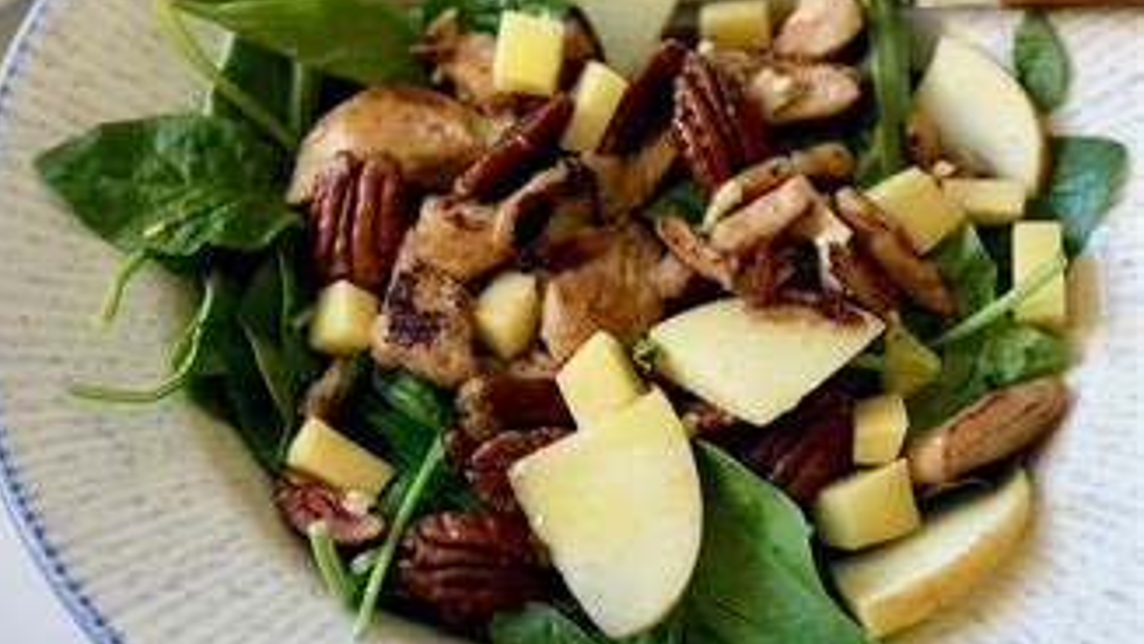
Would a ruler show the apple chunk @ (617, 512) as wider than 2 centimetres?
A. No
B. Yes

B

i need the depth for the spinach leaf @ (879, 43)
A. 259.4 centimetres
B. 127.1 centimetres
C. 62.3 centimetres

C

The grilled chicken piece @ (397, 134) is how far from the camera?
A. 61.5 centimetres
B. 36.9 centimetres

A

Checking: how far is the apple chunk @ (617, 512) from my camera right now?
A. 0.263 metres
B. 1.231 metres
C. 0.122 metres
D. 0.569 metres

D

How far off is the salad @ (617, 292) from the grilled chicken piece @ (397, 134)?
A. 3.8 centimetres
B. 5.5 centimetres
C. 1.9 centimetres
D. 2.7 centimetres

B

